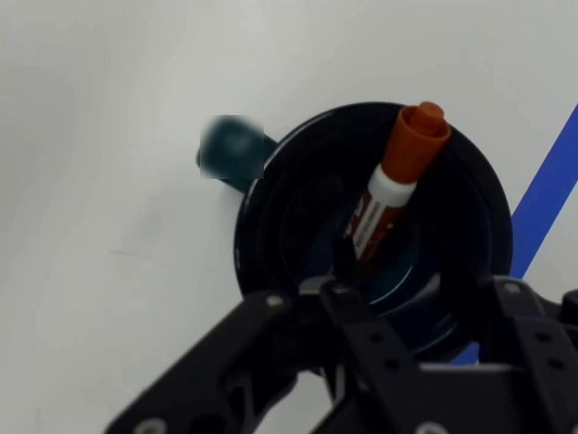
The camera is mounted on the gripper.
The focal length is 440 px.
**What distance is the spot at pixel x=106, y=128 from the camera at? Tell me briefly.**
The spot at pixel x=106, y=128 sits about 0.248m away.

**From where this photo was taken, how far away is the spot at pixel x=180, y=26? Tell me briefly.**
It's roughly 0.248m from the lens.

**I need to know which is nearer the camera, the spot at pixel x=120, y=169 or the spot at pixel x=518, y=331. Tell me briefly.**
It looks like the spot at pixel x=518, y=331 is nearer.

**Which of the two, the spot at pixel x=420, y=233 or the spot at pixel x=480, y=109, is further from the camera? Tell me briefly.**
The spot at pixel x=480, y=109 is deeper.

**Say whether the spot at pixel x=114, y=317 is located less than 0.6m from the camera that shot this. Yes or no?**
yes

